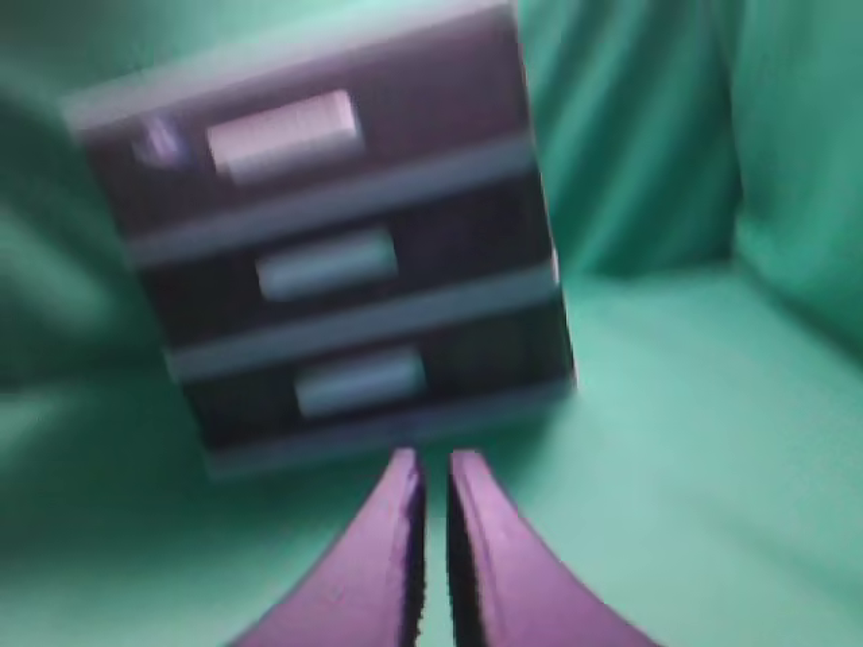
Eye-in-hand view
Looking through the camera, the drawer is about 47 cm away.
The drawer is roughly 9 cm across.
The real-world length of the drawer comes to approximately 32 cm.
